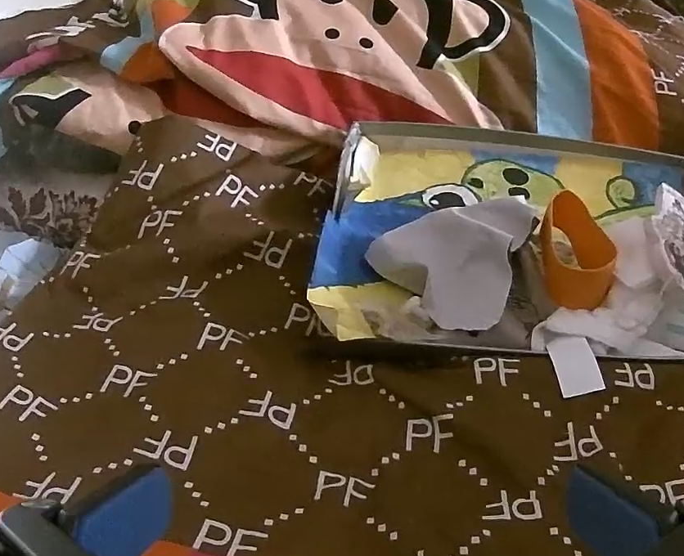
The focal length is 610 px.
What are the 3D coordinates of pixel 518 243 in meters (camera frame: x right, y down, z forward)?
(0.139, -0.028, 0.470)

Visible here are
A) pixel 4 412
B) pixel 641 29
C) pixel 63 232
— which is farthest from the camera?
pixel 641 29

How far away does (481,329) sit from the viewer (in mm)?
427

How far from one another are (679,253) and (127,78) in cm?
52.9

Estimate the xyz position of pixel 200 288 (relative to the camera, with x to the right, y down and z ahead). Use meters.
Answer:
(-0.114, 0.007, 0.483)

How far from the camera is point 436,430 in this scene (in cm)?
36.3

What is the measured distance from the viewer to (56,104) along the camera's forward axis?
0.545m

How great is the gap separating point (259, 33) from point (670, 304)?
45.5 centimetres

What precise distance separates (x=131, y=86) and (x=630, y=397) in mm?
529

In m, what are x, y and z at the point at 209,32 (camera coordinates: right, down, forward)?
(-0.134, -0.248, 0.571)

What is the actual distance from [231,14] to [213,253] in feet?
0.901

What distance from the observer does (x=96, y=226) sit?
50.9cm

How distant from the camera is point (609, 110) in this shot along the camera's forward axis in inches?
23.28

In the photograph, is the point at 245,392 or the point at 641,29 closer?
the point at 245,392

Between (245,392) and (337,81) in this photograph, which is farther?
(337,81)

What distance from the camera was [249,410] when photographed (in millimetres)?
370

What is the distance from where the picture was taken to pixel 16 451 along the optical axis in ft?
0.998

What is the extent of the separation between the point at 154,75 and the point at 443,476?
1.505ft

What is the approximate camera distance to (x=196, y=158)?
0.539 meters

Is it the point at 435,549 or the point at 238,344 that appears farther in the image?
the point at 238,344

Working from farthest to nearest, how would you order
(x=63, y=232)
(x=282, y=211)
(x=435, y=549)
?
(x=63, y=232)
(x=282, y=211)
(x=435, y=549)

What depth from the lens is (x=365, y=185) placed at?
1.857 ft

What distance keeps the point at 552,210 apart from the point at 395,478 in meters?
0.260
